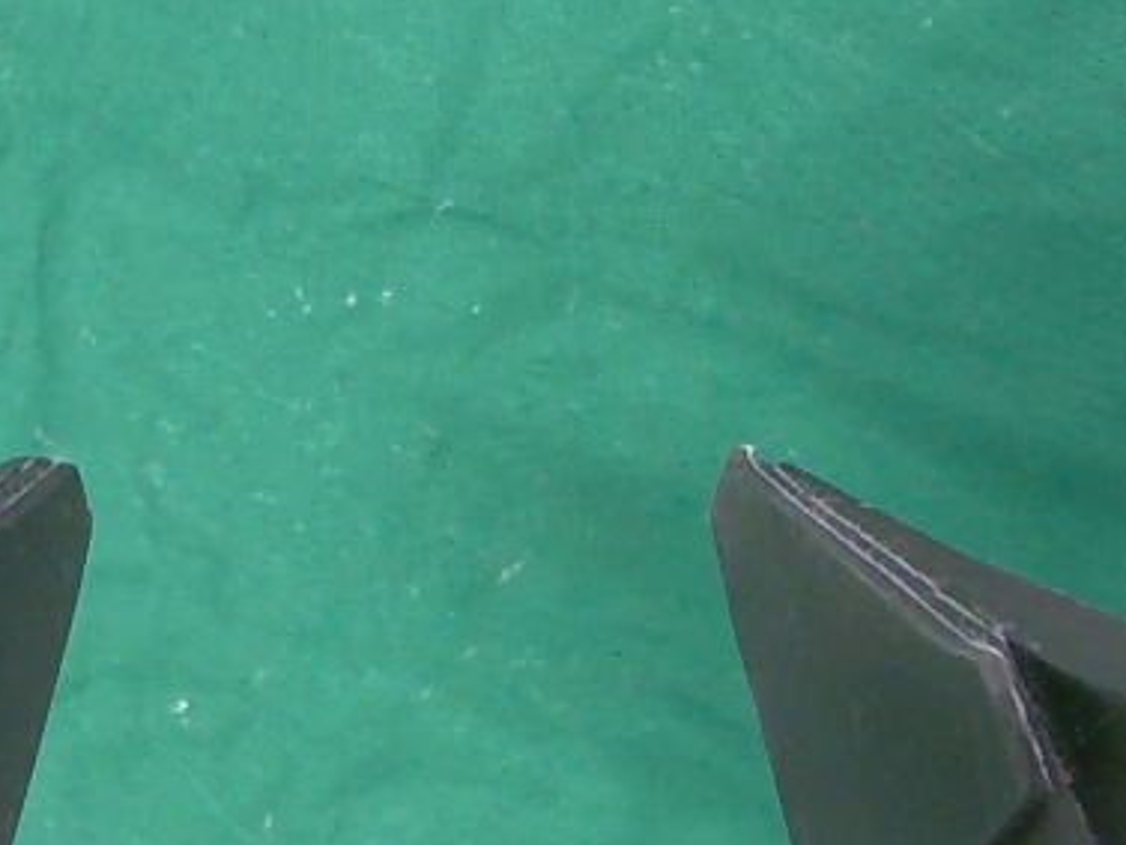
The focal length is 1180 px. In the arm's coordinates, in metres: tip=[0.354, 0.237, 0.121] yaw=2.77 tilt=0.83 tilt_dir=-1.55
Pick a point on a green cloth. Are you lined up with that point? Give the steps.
Green cloth: pixel (377, 85)
Going straight down, the gripper lands at: (584, 351)
Gap right in the image: about -0.048 m
Gap up in the image: about 0.057 m
Image right, in the arm's axes = (cos(yaw), sin(yaw)) = (cos(2.77), sin(2.77)) = (-0.932, 0.363)
Image up, in the arm's axes = (-sin(yaw), cos(yaw)) = (-0.363, -0.932)
Move = gap right * image right + gap up * image up = -0.048 * (-0.932, 0.363) + 0.057 * (-0.363, -0.932) = (0.024, -0.071) m
Goal = tip + move = (0.354, 0.237) + (0.024, -0.071) = (0.378, 0.166) m
Distance to move = sqrt(0.024^2 + (-0.071)^2) = 0.075 m
Lined up (within 0.02 m)? 0.075 >= 0.02, so no
